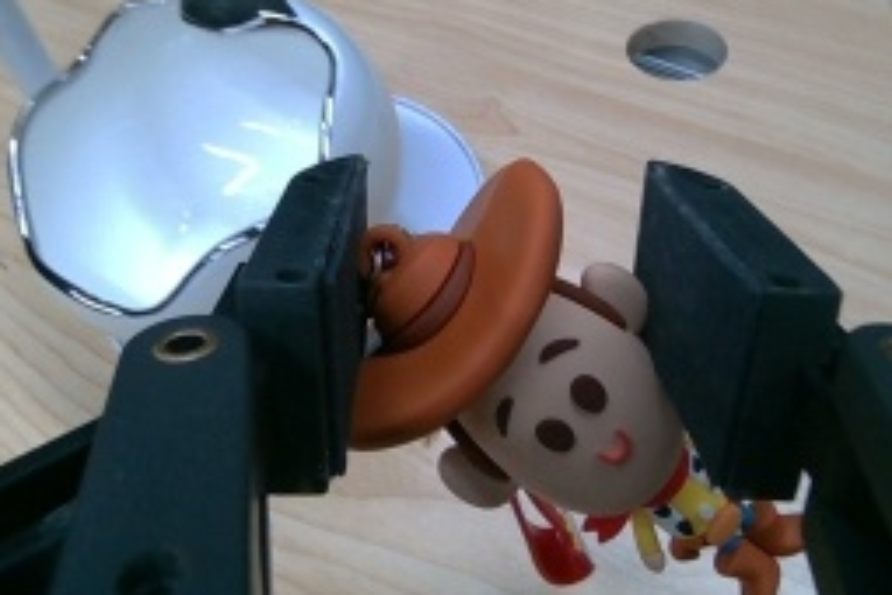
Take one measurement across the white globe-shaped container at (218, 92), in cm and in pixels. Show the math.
Real size ≈ 13.5 cm
Edges: (16, 210), (382, 81)
Size in the image = √((382 - 16)² + (210 - 81)²) = 388 px
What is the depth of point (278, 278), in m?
0.075
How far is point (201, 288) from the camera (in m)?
0.218
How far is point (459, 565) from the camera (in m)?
0.235
